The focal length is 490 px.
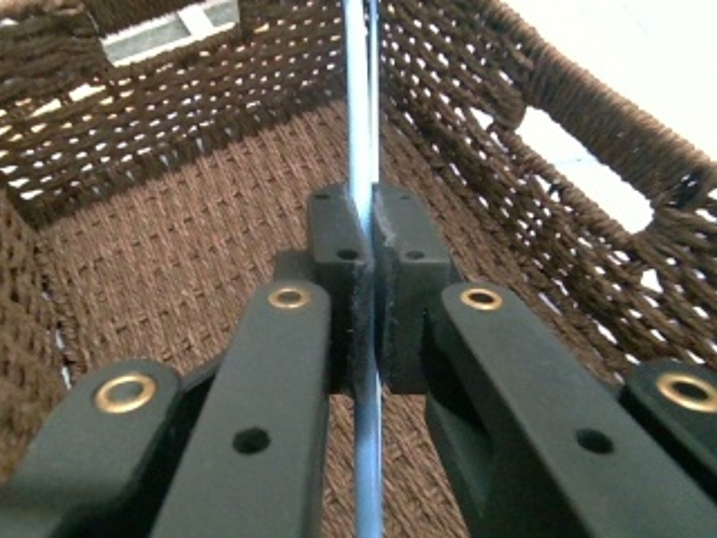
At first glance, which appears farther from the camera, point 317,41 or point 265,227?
point 317,41

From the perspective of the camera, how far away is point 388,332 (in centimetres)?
9.1

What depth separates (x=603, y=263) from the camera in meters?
0.24

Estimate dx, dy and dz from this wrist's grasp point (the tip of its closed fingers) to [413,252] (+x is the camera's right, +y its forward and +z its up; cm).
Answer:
(1.3, -1.8, -0.2)

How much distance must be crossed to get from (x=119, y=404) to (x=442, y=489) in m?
0.19

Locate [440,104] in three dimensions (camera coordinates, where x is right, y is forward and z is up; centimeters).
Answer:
(4.8, 29.3, 9.8)

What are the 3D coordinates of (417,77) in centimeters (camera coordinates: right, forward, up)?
(3.6, 30.5, 11.9)

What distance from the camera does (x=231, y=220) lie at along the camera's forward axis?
0.29m

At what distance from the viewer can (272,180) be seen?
1.021 ft

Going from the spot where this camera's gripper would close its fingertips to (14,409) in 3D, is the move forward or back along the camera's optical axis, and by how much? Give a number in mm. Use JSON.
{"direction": "forward", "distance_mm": 54}

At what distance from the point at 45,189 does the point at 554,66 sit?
28.4 centimetres

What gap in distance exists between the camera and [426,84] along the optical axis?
29.8 cm

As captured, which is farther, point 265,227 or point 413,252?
point 265,227

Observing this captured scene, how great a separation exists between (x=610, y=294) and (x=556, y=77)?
10.4cm

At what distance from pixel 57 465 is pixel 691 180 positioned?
218 mm

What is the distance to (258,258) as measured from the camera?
0.28 m

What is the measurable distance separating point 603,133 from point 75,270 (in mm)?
280

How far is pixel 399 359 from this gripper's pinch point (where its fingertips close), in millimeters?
29

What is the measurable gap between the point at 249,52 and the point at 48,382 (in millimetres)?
221

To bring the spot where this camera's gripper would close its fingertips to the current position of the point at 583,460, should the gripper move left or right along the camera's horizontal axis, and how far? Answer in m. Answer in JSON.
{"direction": "right", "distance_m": 0.027}

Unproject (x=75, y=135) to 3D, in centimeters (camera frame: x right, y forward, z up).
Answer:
(-16.5, 27.1, 7.8)

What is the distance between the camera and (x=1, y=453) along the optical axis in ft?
0.46

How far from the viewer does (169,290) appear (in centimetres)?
26.8

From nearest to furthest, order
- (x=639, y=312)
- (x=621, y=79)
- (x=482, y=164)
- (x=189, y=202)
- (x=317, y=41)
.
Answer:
(x=639, y=312)
(x=482, y=164)
(x=189, y=202)
(x=317, y=41)
(x=621, y=79)

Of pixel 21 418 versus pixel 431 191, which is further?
pixel 431 191

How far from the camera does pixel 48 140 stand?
0.862 ft

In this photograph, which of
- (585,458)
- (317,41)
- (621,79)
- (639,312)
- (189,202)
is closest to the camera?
(585,458)
